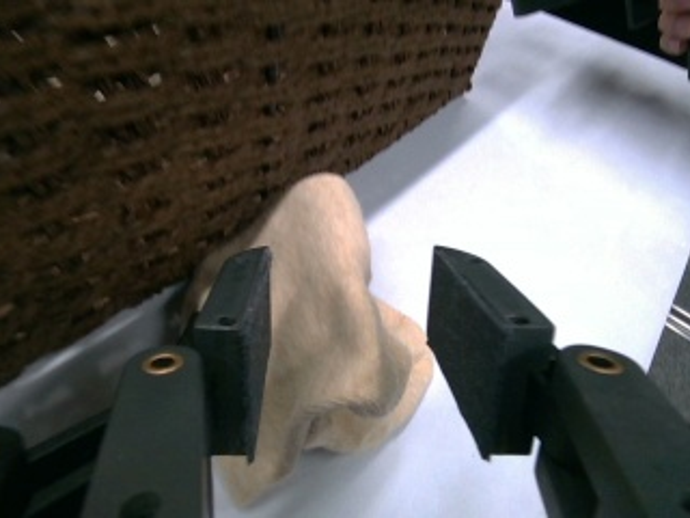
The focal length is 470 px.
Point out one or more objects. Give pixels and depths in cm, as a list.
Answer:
- beige sock [330, 324]: 12.9 cm

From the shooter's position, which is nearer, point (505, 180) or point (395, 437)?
point (395, 437)

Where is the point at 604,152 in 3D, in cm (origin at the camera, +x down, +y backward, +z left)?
(-6.6, -30.4, -16.0)

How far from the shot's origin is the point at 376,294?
7.52 inches

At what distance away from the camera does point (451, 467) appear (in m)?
0.152

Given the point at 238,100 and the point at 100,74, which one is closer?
the point at 100,74

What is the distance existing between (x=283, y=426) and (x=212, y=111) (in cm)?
9.1

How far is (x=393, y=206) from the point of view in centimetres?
22.8

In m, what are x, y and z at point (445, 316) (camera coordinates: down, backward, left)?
(0.012, -0.098, -0.020)

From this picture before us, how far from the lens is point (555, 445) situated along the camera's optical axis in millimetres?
71

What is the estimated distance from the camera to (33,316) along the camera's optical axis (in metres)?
0.120

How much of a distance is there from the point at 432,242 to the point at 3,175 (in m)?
0.169

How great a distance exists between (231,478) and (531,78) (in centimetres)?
34.0

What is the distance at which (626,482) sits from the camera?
5.2 cm

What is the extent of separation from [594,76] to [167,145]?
366mm

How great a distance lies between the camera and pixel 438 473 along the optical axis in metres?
0.149

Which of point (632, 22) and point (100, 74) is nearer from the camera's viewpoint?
point (100, 74)

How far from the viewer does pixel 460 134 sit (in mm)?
282
